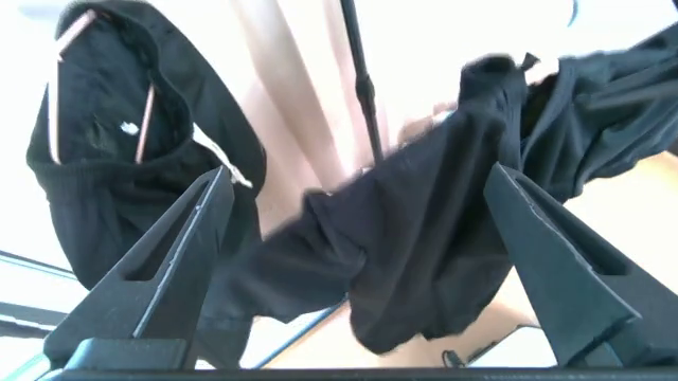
Q: Estimate the distance that separates point (x=442, y=73) and point (x=611, y=188). Report lengths in millimetres. Tell me briefly.
A: Roughly 772 mm in a straight line.
Q: What's the distance from my viewpoint to point (x=611, y=188)? Report lengths in millimetres. Tell me briefly.
A: Looks like 1252 mm.
Q: Could you estimate how much farther point (x=412, y=64) is from the camera than point (x=63, y=196)? Report lengths in millimetres. Tell me briefly.
A: 709 mm, approximately.
Q: What is the true 3D distance from point (x=485, y=326) to point (x=593, y=203)? Report lengths in millimetres. Tell me briefly.
A: Roughly 614 mm.
Q: Depth of point (x=442, y=73) from the viewer? Report lengths in millimetres. Tell me briefly.
A: It's 1146 mm away.
Q: Give me the depth of point (x=153, y=176). Report lengths in millimetres. Tell me briefly.
A: Roughly 401 mm.
Q: What's the depth to point (x=485, y=326)? Report lengths in millimetres. Tell me briefly.
A: Depth: 1110 mm.
